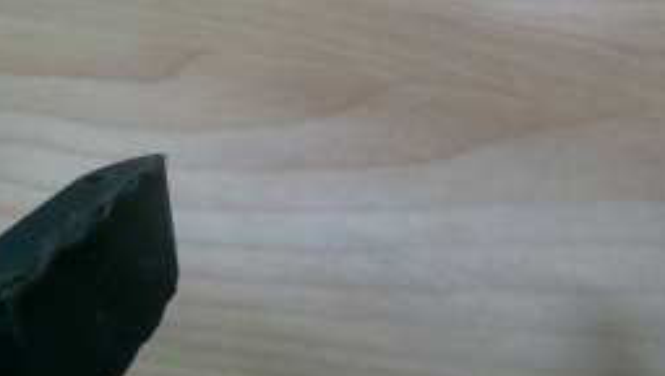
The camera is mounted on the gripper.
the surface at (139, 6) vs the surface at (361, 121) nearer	surface at (361, 121)
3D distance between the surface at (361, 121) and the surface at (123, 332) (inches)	3.2
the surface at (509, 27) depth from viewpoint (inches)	5.9
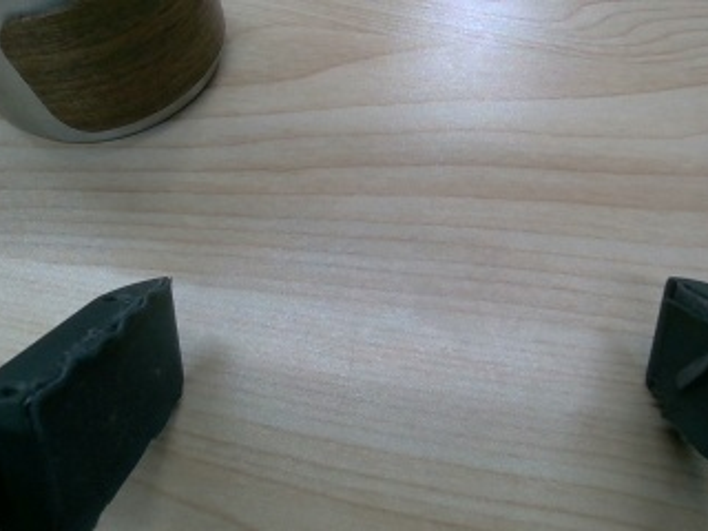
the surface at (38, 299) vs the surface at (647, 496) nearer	surface at (647, 496)
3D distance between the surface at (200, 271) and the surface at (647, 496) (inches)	4.0
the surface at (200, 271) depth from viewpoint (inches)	4.3
